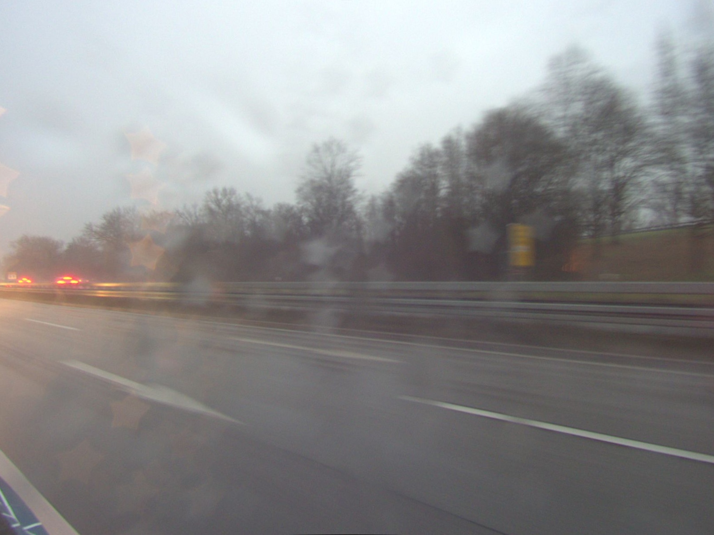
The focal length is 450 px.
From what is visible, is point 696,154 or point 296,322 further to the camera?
point 696,154

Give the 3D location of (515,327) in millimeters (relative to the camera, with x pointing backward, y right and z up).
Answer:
(-9995, 3531, -1304)

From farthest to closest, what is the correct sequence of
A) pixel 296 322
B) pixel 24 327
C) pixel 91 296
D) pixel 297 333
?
1. pixel 91 296
2. pixel 24 327
3. pixel 296 322
4. pixel 297 333

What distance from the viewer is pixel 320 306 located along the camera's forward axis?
12.9m

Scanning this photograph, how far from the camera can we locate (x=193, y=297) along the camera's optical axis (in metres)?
17.5

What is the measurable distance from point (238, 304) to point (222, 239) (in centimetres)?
6175

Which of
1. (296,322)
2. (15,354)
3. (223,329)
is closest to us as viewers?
(15,354)

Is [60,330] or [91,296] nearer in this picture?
[60,330]

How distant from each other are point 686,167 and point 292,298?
83.1 feet

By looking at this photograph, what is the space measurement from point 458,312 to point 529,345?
6.01 feet

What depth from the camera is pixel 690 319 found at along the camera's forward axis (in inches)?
173

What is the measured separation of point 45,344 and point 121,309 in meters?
11.0

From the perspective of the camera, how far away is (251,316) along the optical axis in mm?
14888

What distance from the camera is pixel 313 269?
46871mm

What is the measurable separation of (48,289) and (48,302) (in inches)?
172

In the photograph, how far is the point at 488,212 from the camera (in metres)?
37.8

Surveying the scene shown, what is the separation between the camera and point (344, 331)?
36.1ft

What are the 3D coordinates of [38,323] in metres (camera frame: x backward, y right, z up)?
(-15.38, -11.15, -1.91)

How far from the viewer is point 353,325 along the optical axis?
1155cm

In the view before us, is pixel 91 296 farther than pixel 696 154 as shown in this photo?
No

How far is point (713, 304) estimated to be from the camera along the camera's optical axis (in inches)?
171

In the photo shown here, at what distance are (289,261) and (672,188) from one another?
3438 centimetres

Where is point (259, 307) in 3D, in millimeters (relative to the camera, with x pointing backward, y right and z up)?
(-17257, -3809, -1517)
